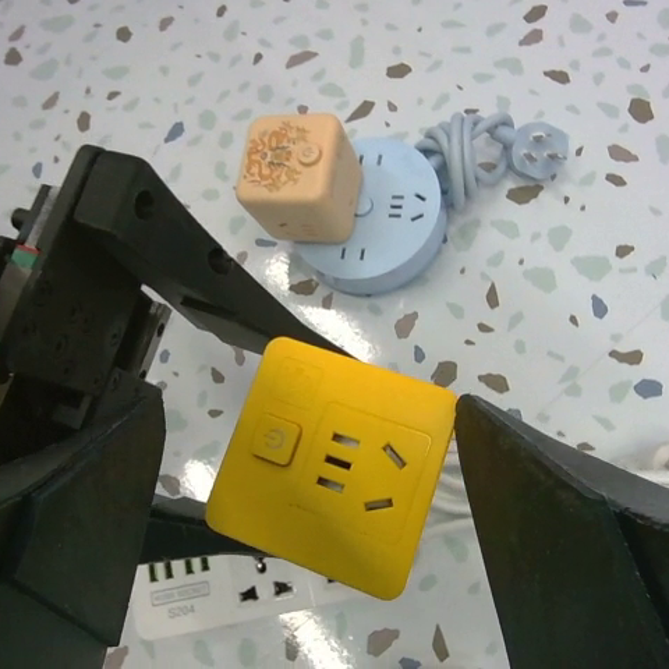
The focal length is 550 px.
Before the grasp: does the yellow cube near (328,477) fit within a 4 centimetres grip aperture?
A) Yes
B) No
B
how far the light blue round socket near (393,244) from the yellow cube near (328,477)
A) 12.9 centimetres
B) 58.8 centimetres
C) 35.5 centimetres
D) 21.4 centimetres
D
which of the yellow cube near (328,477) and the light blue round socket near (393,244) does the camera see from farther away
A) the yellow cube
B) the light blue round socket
B
